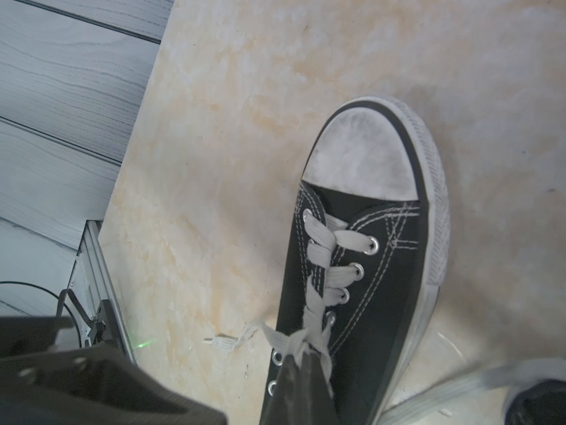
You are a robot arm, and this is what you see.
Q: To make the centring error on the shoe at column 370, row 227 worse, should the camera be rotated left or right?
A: Left.
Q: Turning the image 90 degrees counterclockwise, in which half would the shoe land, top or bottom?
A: Top.
